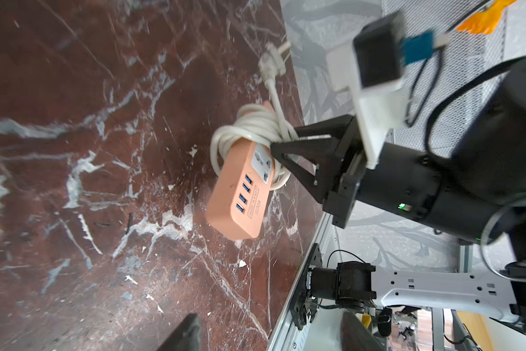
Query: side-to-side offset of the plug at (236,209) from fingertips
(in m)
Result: 0.032 metres to the left
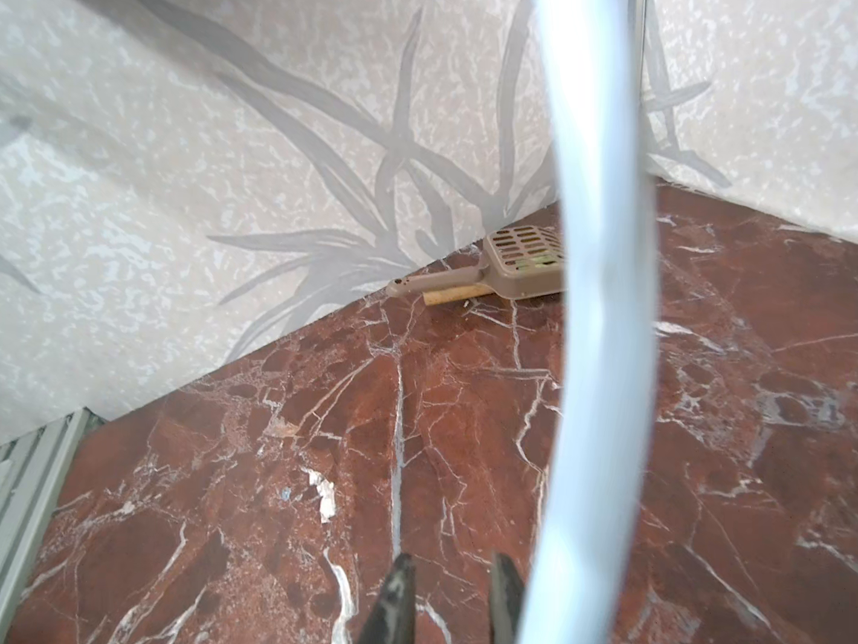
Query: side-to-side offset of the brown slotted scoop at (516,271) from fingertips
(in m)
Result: 0.058 metres to the right
